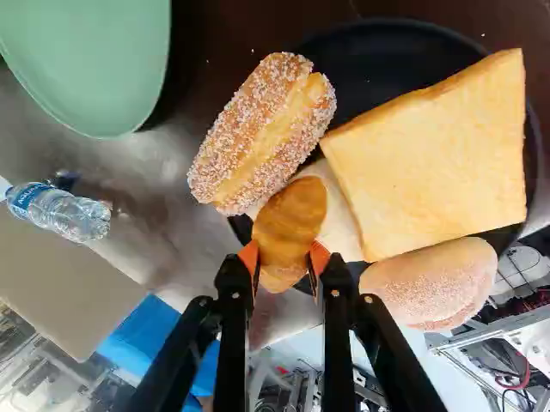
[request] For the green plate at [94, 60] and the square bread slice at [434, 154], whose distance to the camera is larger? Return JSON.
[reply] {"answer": "green plate"}
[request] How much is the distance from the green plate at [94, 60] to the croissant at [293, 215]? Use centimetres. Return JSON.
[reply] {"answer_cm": 25}
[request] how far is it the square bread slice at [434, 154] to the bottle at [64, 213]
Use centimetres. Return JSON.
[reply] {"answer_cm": 43}
